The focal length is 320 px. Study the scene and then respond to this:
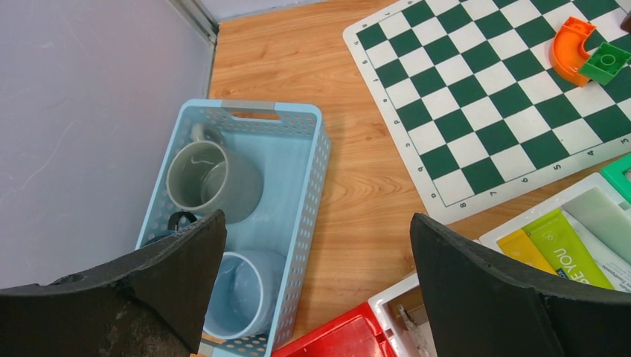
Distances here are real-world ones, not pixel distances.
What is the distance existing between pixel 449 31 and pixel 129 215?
20.38 inches

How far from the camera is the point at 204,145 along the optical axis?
0.414 metres

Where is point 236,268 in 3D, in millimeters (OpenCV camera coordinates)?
(-111, 115, 422)

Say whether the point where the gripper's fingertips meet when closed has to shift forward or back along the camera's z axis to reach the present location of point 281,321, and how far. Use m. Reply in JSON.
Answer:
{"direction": "forward", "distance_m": 0.191}

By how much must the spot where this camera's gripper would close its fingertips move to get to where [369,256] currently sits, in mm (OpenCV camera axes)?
(61, 76, 250)

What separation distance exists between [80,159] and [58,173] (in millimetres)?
31

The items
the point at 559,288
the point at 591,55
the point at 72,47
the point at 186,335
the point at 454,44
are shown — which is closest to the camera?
the point at 559,288

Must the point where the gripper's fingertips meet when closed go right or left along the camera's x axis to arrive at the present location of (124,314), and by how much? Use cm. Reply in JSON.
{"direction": "left", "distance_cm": 4.2}

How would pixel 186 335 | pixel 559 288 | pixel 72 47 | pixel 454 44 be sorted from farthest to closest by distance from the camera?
pixel 454 44
pixel 72 47
pixel 186 335
pixel 559 288

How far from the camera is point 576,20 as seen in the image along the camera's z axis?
0.386 m

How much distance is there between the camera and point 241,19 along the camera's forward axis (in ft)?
1.892

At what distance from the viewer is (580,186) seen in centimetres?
28.8

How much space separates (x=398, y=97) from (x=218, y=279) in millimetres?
339

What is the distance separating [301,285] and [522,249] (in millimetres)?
255

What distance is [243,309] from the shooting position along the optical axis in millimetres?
412

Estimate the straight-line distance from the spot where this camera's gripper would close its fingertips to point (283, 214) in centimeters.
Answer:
30.1

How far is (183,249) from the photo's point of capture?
0.101 m

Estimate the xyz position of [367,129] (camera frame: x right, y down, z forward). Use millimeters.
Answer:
(64, -72, 447)

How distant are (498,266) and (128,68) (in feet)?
1.704

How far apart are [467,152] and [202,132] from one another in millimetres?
344

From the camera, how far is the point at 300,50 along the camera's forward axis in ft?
1.699

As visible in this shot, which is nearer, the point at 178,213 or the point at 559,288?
the point at 559,288

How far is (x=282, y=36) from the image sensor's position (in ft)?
1.762

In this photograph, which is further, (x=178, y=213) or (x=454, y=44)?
(x=454, y=44)

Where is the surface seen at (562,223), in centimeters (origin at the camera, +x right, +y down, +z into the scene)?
(24.6, 4.3, 32.4)

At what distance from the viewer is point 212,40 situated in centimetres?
60.5

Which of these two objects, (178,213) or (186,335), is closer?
(186,335)
